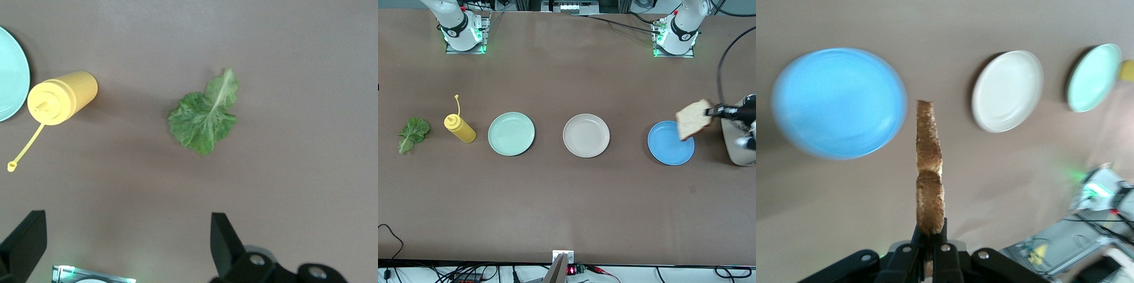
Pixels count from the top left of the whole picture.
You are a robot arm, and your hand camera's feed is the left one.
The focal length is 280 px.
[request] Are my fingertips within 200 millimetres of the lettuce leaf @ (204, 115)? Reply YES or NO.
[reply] NO
